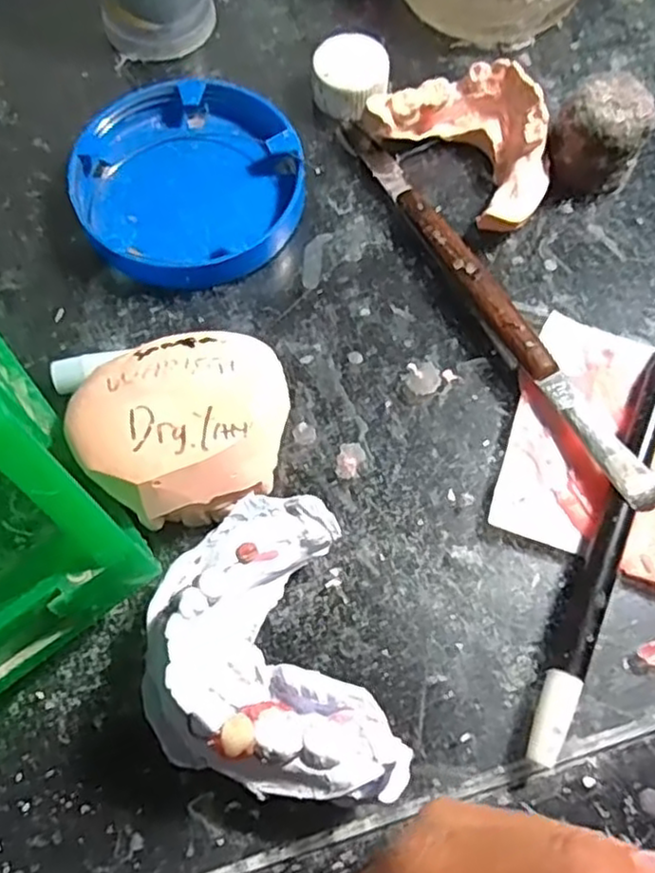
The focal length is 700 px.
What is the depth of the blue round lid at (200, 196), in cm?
24.9
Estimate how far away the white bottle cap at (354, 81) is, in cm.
26.4
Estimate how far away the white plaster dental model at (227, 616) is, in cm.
18.1
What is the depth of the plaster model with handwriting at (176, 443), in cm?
20.7
